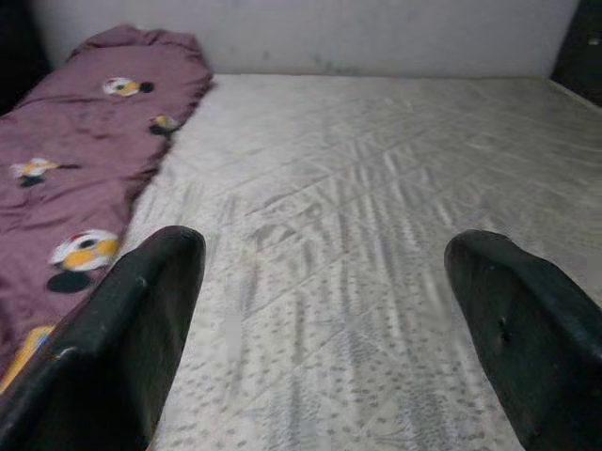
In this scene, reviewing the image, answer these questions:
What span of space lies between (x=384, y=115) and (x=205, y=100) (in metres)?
0.53

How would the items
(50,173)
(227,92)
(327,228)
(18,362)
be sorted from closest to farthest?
(18,362) → (327,228) → (50,173) → (227,92)

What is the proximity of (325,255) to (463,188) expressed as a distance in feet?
1.17

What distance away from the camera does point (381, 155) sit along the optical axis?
2.897 ft

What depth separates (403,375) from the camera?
44.4 cm

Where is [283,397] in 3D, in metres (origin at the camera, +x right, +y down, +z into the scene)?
(-0.022, 0.188, 0.421)

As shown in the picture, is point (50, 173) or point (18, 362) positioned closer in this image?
point (18, 362)

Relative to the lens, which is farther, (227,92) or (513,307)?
(227,92)

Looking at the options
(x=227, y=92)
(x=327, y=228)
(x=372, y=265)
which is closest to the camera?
(x=372, y=265)

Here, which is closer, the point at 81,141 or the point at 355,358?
the point at 355,358

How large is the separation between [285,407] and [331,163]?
557 millimetres

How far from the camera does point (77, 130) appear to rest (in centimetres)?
91.6

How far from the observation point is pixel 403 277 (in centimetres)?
56.9

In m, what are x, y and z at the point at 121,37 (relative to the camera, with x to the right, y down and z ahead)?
(-0.595, -0.624, 1.251)

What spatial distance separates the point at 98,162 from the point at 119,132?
0.12 m

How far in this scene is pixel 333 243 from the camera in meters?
0.63

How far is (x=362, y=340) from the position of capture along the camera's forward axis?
48.1cm

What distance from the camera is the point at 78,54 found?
1223mm

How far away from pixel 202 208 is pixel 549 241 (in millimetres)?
610

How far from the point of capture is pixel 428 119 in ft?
3.48

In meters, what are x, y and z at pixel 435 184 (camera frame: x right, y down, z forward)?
(0.270, -0.087, 0.785)

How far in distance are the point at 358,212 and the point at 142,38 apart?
1034 mm

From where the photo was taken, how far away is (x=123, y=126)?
0.91 meters
